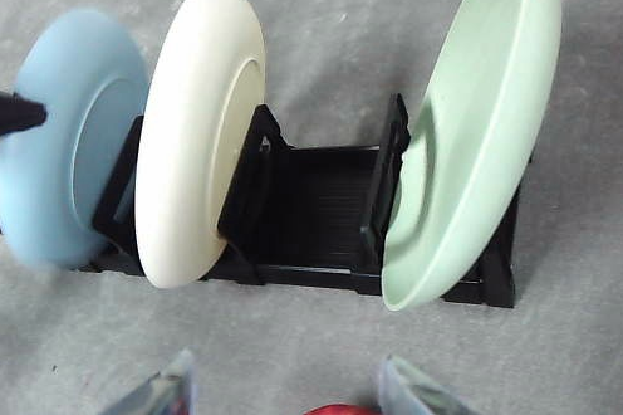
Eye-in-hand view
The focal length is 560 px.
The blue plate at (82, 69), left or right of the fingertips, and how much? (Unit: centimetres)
Left: 13.4 centimeters
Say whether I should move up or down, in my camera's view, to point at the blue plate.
Up
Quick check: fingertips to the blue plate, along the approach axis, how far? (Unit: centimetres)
27.7 centimeters
